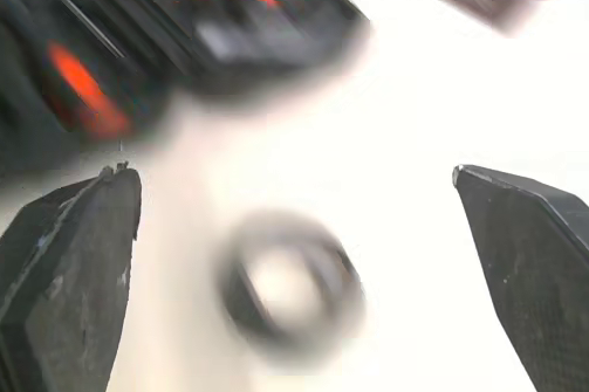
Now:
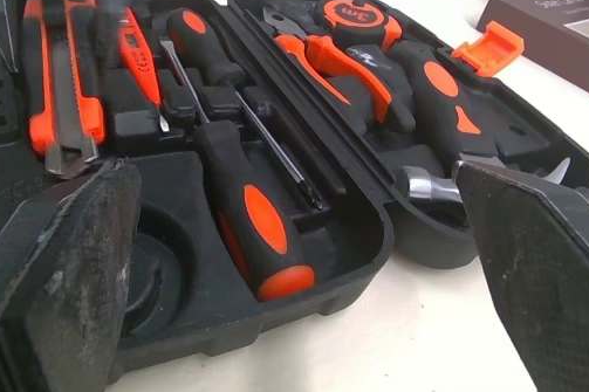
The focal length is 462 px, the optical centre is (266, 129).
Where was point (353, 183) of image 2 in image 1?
[161, 49]
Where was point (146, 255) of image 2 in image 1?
out of view
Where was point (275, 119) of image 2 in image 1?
[93, 6]
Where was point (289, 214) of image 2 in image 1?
[110, 81]
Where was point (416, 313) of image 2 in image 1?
[224, 143]
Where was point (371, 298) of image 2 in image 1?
[188, 138]
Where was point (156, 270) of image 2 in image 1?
out of view
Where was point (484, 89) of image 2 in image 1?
out of view
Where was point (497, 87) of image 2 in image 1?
out of view
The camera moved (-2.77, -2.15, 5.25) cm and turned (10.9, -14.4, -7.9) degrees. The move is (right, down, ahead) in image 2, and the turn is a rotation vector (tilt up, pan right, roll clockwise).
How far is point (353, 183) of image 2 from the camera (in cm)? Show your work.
Match in image 1: (161, 49)
Lens distortion: small
Corrected for the turn = (161, 49) rotated by (-10.9, 14.4, 7.9) degrees = (285, 133)
Shift in x = 285 - 353 = -68 px
Pixels from centre = 285 - 266 = 19 px
Depth = (focal length × move right - pixels from centre × move ahead) / shift = (462 × (-2.77) - 19 × 5.25) / (-68) = (-1279.74 - 99.75) / (-68) = -1379.49 / (-68) = 20.3 cm
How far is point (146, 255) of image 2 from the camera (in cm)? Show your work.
Match in image 1: out of view, so can't triangulate
Estimated depth ≈ 16.7 cm
